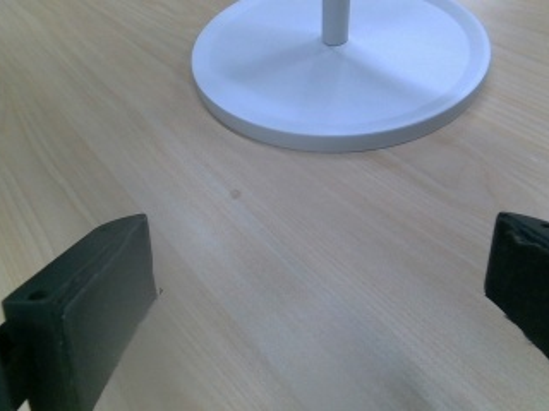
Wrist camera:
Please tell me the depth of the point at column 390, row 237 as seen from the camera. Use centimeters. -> I'd say 17.5 cm.
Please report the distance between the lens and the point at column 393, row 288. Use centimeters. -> Depth: 15.9 cm.
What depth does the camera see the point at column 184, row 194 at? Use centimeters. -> It's 20.6 cm away.
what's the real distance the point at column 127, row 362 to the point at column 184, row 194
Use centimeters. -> Roughly 8.8 cm in a straight line.
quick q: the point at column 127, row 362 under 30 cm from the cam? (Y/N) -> Y
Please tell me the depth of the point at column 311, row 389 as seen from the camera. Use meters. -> I'd say 0.139 m.
